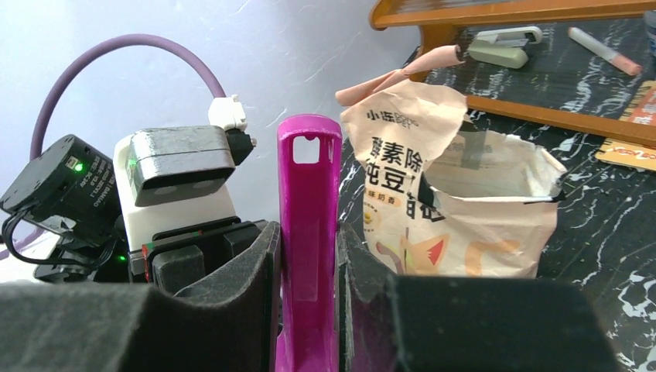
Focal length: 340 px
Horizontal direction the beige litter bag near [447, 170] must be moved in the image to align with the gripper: left.
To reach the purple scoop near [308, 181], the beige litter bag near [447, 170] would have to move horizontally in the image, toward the left.
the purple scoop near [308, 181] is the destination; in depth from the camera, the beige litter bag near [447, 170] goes closer
